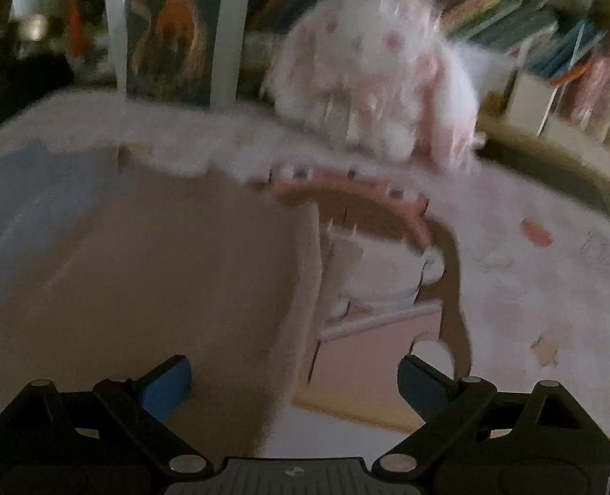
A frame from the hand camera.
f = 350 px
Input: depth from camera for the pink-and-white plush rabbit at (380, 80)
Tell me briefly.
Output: Roughly 30 cm from the viewpoint.
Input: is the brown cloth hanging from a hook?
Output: no, it's lying flat
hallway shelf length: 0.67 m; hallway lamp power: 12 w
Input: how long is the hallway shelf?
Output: 0.67 m
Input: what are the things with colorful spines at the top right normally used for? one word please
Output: reading
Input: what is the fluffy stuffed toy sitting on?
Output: the pink checkered surface
